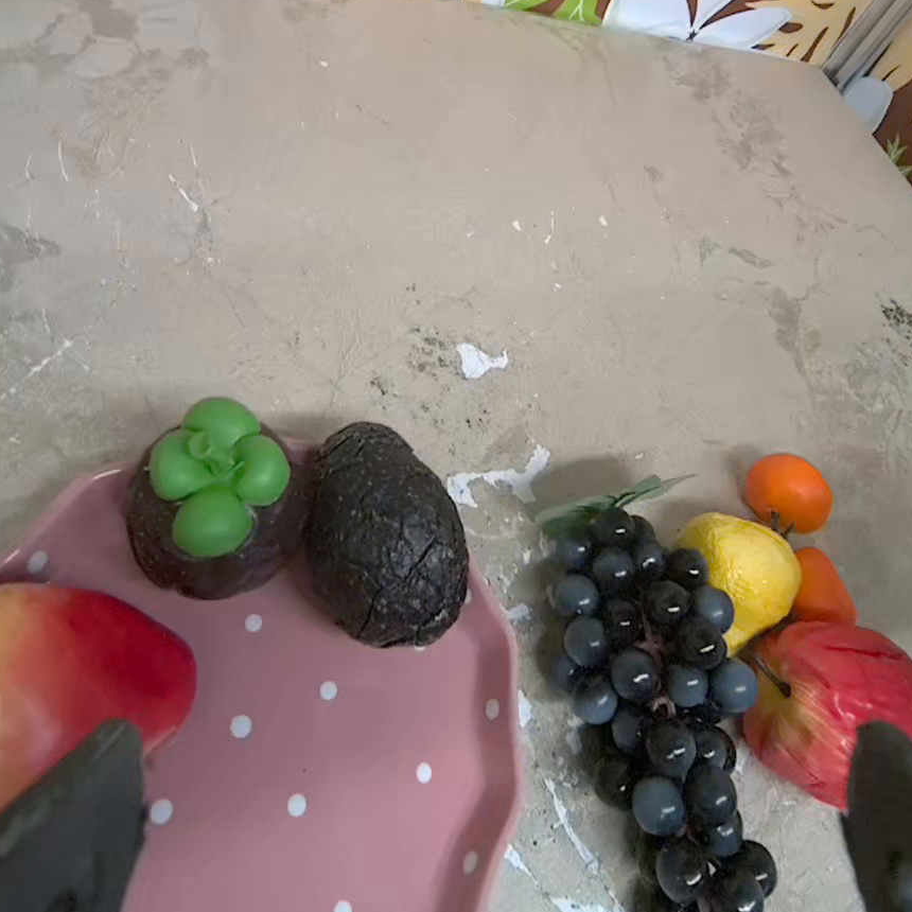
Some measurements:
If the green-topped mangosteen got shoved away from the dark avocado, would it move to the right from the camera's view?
no
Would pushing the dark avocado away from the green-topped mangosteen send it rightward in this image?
yes
